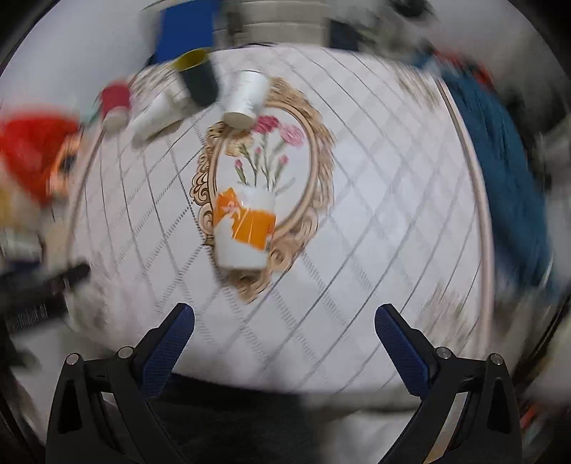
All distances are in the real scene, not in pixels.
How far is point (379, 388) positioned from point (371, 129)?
15.68 inches

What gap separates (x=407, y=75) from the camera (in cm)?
34.1

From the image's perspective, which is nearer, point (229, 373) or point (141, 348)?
point (141, 348)

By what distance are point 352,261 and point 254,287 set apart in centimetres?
12.7

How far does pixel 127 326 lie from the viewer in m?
0.25

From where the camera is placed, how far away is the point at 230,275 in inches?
10.45

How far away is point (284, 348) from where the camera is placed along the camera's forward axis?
250 millimetres

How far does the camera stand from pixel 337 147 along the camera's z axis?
0.975 feet

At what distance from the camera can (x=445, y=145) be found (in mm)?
307

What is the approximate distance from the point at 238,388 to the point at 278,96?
0.45m

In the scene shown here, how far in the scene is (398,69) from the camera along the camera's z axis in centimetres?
34.3

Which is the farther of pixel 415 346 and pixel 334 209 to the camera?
pixel 334 209

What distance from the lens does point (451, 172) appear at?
0.30 meters

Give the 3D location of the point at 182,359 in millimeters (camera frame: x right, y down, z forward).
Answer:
(-136, 159, 244)

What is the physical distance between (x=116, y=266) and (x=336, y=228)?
1.077 ft

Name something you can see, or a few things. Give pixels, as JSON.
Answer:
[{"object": "blue blanket", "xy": [500, 171]}, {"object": "orange band", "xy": [244, 232]}]

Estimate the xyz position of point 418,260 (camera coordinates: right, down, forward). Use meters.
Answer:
(0.193, 0.026, 0.270)
